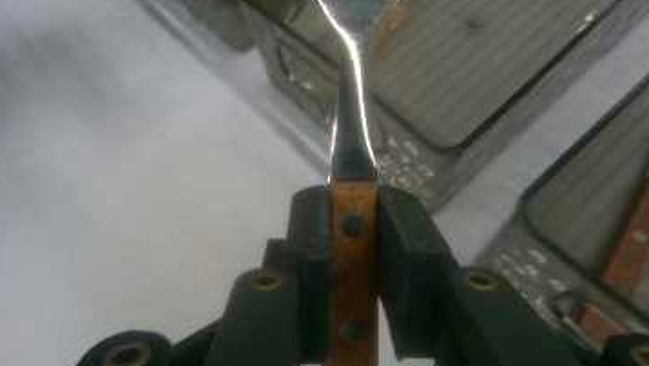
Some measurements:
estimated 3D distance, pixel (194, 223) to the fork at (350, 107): 0.177 m
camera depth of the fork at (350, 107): 0.090 m
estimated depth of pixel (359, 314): 0.085 m
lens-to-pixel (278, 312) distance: 0.060 m
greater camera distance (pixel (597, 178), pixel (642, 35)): pixel (642, 35)
